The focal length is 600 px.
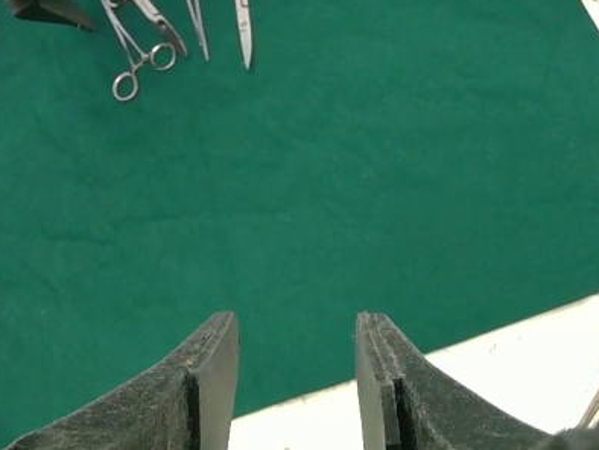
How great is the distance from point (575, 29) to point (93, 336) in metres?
0.411

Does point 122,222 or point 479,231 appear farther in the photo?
point 122,222

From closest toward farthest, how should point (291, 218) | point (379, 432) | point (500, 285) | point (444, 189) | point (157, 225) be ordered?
point (379, 432)
point (500, 285)
point (444, 189)
point (291, 218)
point (157, 225)

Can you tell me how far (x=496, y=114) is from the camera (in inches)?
15.73

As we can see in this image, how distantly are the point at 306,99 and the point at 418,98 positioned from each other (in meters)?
0.086

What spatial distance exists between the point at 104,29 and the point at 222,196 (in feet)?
0.738

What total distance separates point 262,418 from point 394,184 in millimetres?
182

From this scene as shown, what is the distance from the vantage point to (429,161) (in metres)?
0.407

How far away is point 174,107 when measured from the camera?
1.653 feet

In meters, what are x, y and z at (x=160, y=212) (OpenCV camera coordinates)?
(-0.109, -0.010, 0.476)

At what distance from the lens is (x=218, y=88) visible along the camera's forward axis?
492 millimetres

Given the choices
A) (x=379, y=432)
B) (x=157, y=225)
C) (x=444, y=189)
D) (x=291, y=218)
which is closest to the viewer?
(x=379, y=432)

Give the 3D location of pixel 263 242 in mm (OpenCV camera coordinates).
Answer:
(-26, 13, 434)

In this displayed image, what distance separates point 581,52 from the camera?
0.391 metres

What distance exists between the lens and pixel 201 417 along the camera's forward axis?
0.318 feet

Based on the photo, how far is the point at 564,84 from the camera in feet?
1.274

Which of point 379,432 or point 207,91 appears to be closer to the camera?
point 379,432

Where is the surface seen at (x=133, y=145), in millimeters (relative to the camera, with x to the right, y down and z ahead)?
(-139, -66, 507)

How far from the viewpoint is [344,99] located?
17.56 inches

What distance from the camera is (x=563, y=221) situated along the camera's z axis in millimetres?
363

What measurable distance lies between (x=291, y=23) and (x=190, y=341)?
40.9 centimetres

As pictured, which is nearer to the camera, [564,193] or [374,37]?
[564,193]

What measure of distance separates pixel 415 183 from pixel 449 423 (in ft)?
1.110
